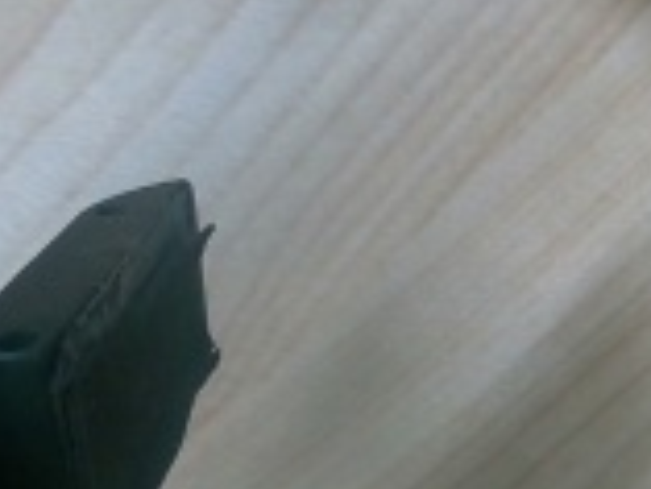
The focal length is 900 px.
Depth to the spot at pixel (425, 399), please. Use meters.
Depth: 0.125 m.
Let me know the depth of the spot at pixel (570, 375). Use meters.
The depth is 0.122 m.
How far away from the viewer does the spot at pixel (89, 279) sit? Use meters.
Its depth is about 0.085 m.
Which one is less deep in the scene, the spot at pixel (437, 93) or the spot at pixel (138, 346)?
Closer: the spot at pixel (138, 346)
What's the camera's distance to the spot at pixel (246, 358)? Use meters.
About 0.129 m from the camera.
Say the depth of the spot at pixel (22, 412). Use meters.
About 0.074 m from the camera.
